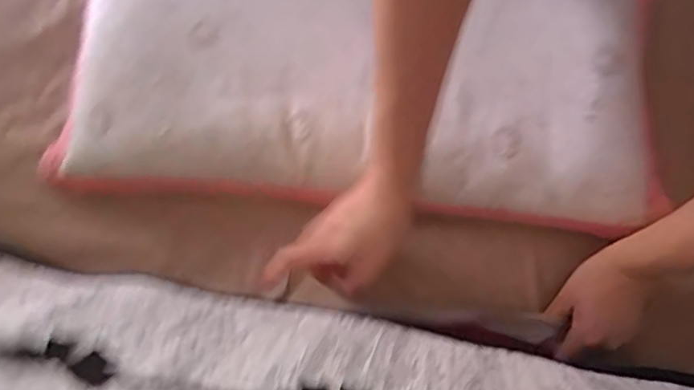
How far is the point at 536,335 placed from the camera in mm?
552

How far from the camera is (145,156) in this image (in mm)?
593

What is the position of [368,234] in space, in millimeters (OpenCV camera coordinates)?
(18, 33, 487)

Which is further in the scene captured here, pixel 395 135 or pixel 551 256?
pixel 551 256

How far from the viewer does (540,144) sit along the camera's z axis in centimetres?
54.1

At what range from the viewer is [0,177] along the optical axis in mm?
656

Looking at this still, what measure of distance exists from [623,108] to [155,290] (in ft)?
1.46

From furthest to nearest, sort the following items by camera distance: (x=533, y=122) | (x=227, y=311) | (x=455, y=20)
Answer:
(x=533, y=122), (x=227, y=311), (x=455, y=20)

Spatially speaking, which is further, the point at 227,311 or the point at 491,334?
the point at 491,334

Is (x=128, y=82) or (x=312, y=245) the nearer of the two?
(x=312, y=245)

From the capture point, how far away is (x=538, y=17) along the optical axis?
573mm

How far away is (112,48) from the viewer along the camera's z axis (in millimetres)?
598

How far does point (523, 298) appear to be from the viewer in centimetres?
56.3

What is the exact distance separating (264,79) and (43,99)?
269 mm

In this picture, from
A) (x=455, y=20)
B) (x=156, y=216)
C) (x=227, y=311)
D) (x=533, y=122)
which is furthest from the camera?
(x=156, y=216)

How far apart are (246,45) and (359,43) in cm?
11.4

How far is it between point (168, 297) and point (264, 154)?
17.3cm

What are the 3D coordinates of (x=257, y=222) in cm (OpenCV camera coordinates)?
(-8.8, 2.7, 59.3)

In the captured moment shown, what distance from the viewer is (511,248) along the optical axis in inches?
22.50

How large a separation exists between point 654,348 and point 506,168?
221 mm

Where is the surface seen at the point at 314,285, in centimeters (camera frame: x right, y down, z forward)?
(-3.1, 9.0, 59.1)

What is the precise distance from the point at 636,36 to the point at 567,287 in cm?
26.5

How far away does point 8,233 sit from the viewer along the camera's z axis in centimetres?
63.3
